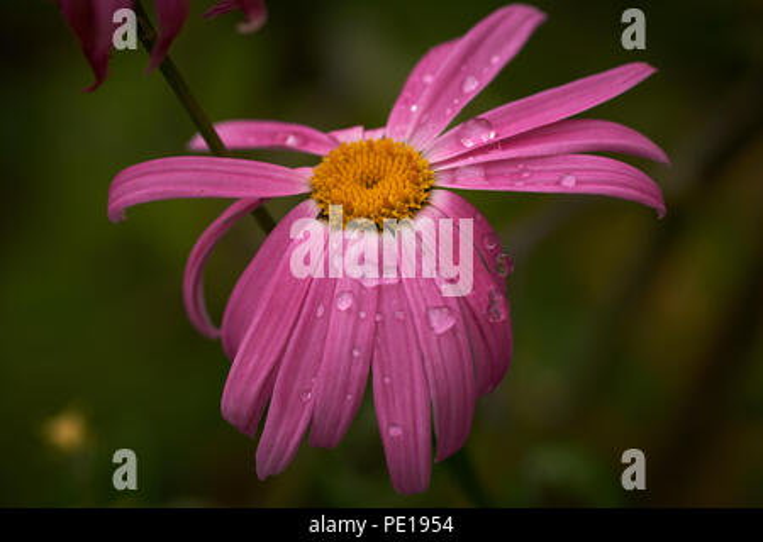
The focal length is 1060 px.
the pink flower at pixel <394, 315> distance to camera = 13.5cm.
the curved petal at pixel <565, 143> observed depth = 14.0cm.
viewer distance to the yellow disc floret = 14.8cm.
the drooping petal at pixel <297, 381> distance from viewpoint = 13.4cm.
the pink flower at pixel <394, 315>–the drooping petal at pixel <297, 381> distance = 1.5cm.
